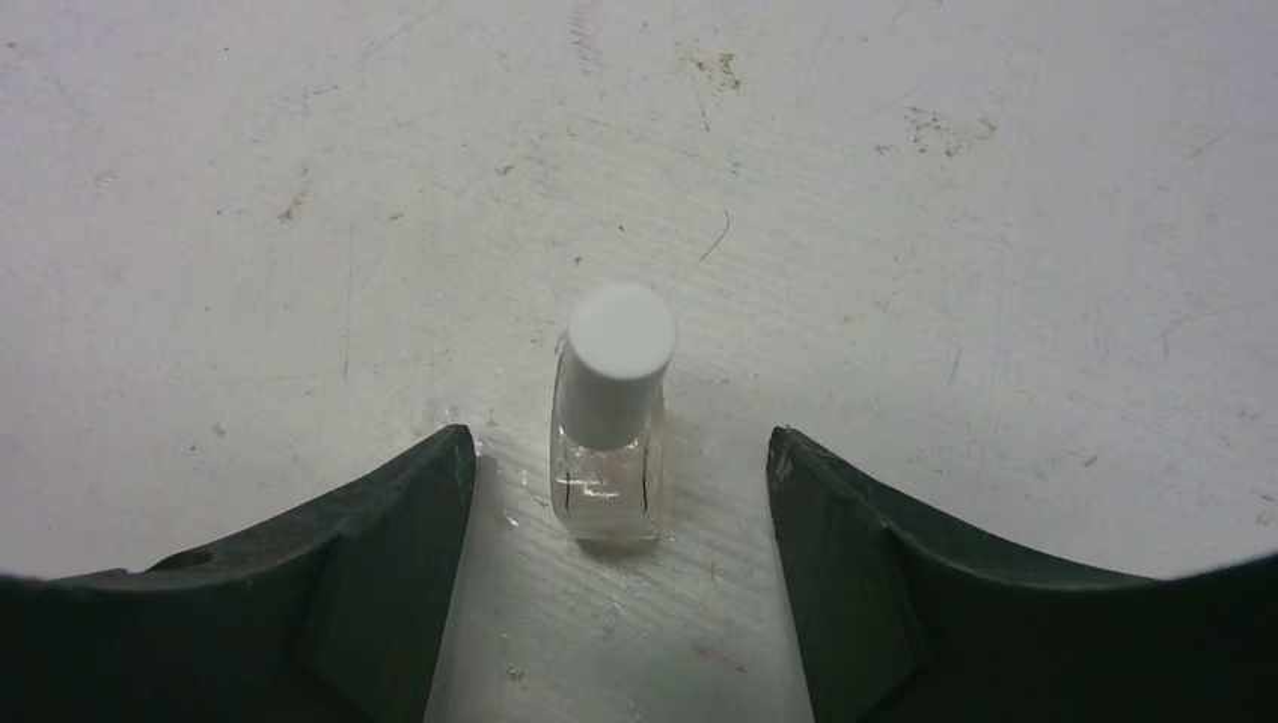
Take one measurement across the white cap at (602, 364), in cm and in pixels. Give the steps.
Real size: about 1.4 cm
Edge pixels: (562, 356), (663, 376)
Size in the image = sqrt((663 - 562)^2 + (376 - 356)^2) = 103 px
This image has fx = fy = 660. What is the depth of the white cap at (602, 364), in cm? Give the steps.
Distance from the camera = focal length * real size / size in the image = 660 * 1.4 / 103 = 9.0 cm
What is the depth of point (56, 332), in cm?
17.2
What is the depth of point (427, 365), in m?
0.16
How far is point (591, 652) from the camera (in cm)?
13.6
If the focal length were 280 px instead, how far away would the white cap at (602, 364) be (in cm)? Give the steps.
Distance from the camera = focal length * real size / size in the image = 280 * 1.4 / 103 = 3.8 cm
